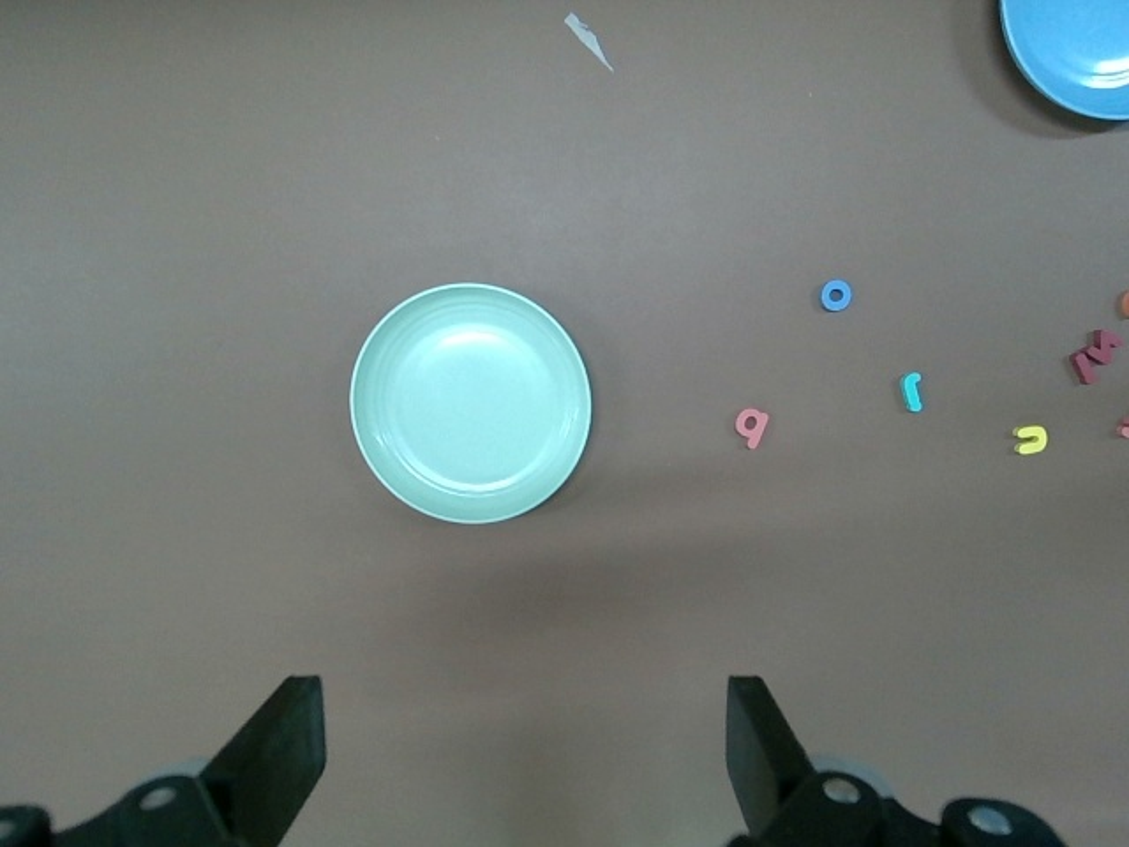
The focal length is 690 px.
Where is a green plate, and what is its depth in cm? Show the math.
Pixel: (470, 403)
Edge pixels: (350, 403), (591, 403)
Span in the image = 591 - 350 = 241 px
Actual span ≈ 19.8 cm
Distance from the camera = focal length * actual span / span in the image = 690 * 19.8 / 241 = 56.7 cm
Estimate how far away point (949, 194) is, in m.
0.554
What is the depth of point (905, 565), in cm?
60.0
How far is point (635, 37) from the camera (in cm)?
53.8
